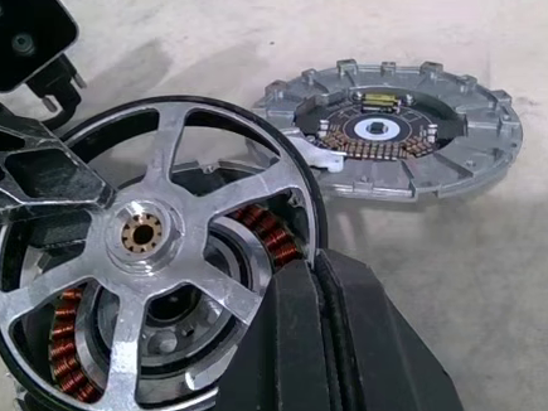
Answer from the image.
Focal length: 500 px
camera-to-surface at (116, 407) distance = 101 millimetres
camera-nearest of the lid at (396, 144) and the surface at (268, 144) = The surface at (268, 144)
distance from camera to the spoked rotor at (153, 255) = 110 millimetres
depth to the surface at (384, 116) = 179 millimetres
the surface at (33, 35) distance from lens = 186 millimetres
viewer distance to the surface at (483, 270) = 145 millimetres
